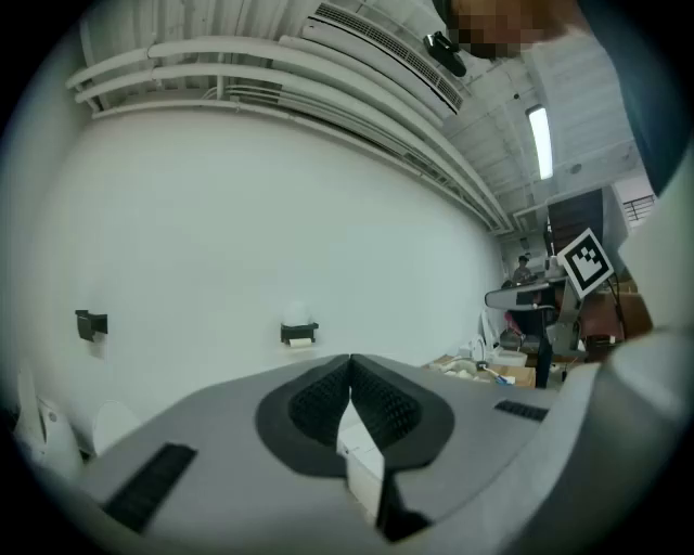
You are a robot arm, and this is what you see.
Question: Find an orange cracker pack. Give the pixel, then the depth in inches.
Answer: No orange cracker pack in this image

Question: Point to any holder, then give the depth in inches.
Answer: (x=298, y=333), 28.1 inches

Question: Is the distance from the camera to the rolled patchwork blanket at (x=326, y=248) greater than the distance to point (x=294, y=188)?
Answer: Not in the image

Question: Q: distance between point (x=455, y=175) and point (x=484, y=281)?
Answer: 64.9 inches

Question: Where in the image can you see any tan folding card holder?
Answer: Can't see any tan folding card holder

